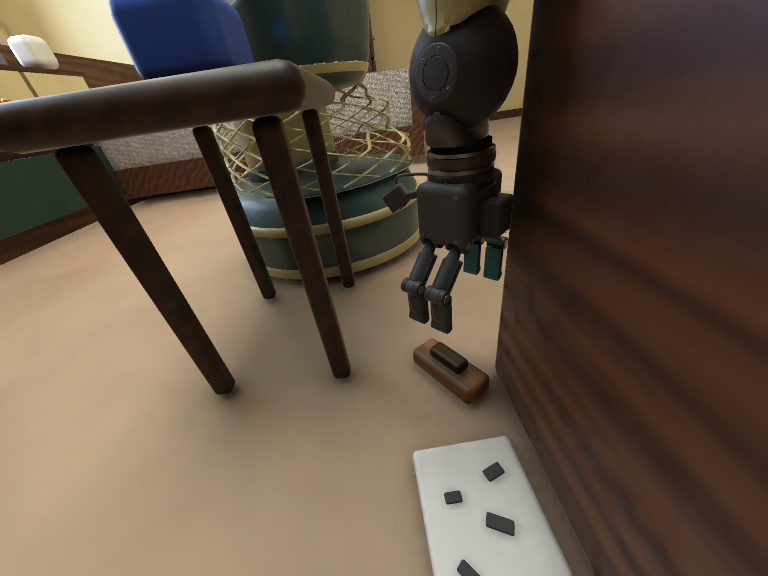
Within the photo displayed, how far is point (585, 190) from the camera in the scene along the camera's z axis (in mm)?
201

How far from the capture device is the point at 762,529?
12.4 centimetres

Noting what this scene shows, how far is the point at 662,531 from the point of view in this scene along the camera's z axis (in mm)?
177

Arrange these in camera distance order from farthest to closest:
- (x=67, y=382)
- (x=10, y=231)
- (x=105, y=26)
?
(x=105, y=26), (x=10, y=231), (x=67, y=382)

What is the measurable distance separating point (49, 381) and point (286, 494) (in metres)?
0.590

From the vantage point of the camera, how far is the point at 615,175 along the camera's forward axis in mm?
174

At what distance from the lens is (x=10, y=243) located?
1285 millimetres

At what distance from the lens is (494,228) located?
10.90 inches

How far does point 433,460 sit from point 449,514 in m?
0.054

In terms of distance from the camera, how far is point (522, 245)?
11.96 inches

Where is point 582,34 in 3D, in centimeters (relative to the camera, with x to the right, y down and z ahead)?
(12.4, -15.8, 18.4)

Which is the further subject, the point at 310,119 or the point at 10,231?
the point at 10,231

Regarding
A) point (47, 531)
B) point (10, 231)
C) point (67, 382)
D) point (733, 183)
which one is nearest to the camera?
point (733, 183)

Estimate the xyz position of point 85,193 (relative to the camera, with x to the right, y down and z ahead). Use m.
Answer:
(-0.312, -0.099, 0.309)

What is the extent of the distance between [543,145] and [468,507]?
35.1cm

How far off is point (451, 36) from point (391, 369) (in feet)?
1.395

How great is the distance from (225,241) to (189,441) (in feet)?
2.839

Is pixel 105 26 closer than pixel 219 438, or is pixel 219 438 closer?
pixel 219 438

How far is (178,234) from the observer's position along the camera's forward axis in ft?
4.193

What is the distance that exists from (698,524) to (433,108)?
0.307 m

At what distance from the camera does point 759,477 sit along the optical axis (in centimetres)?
12.3

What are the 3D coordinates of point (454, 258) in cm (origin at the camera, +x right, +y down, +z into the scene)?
(6.9, -2.9, 29.1)
